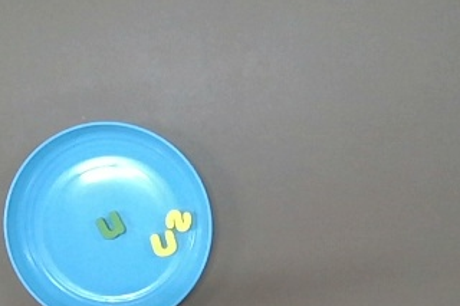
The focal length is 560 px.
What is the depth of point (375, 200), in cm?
54.2
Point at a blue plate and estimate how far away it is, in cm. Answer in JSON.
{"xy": [58, 265], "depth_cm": 54.9}
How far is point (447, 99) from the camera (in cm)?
52.9
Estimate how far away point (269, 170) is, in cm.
54.1
